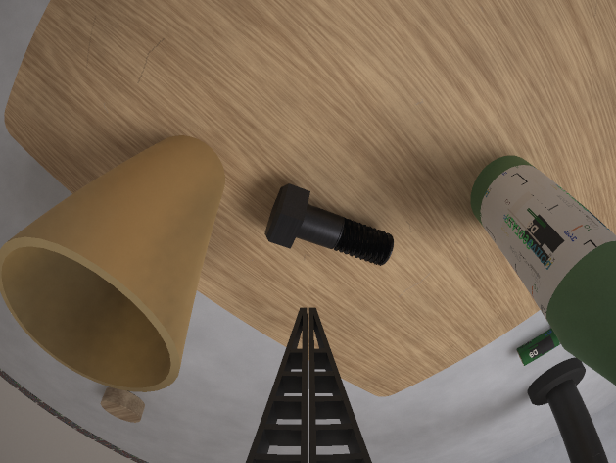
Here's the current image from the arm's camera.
How far back from the lens is the cup at column 131, row 249? I need it in millimeters.
Answer:
78 mm.
How far back from the bottle at column 556, row 258 is the bolt at column 323, row 228 along the optical axis? I need it in millimeters.
Answer:
62 mm.
I'd like the distance from the camera to the surface at column 521, row 439. I need it in millimeters.
Answer:
485 mm.
In this picture, how far from the camera is the surface at column 356, row 292? I need it in millimeters.
Answer:
226 mm.
Camera-to-cylinder at column 122, row 404 range? I need it in millimeters.
Answer:
312 mm.
Of the battery at column 538, row 346 and the surface at column 513, row 42, which is a longer way from the camera?
Answer:
The battery at column 538, row 346.
How far from the bolt at column 323, row 228 is the cup at column 131, row 249? I need it in millimeters.
Answer:
105 mm.
